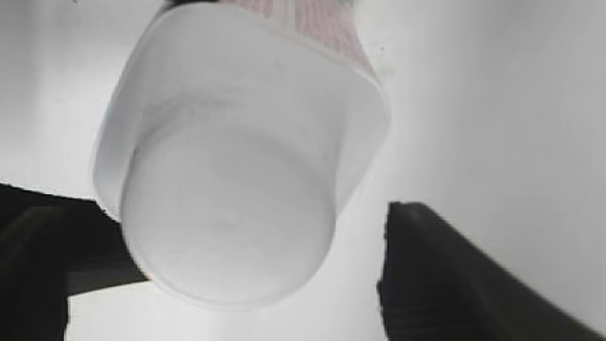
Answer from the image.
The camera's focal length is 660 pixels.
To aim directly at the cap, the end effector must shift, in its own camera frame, up.
